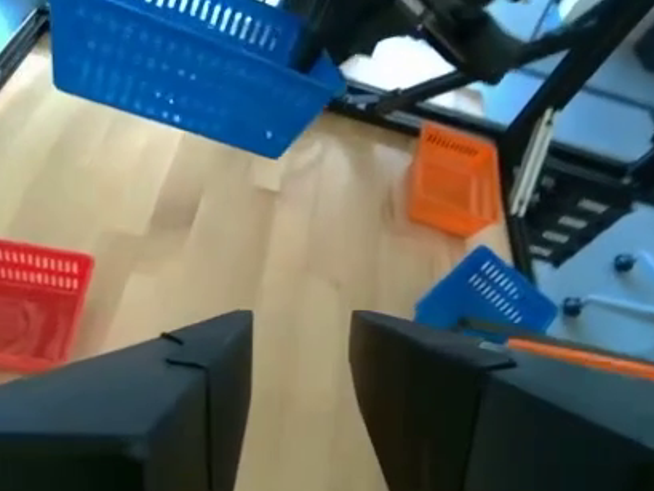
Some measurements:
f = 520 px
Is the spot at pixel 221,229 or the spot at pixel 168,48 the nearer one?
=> spot at pixel 168,48
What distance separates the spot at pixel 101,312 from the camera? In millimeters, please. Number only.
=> 507
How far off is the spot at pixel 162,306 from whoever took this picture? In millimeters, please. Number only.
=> 538
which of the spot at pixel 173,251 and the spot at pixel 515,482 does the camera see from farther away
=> spot at pixel 173,251
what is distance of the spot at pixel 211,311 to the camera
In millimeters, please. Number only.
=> 557
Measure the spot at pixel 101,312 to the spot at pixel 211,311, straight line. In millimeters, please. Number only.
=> 116
